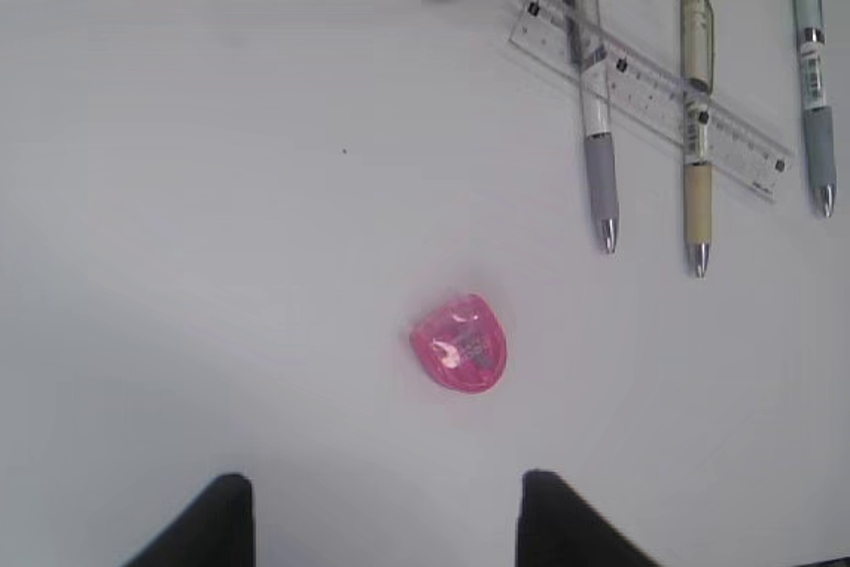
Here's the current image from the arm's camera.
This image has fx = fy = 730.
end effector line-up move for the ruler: right: 0.126 m and up: 0.053 m
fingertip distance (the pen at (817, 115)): 0.369 m
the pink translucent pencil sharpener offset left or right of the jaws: right: 0.032 m
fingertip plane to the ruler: 0.271 m
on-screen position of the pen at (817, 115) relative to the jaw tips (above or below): above
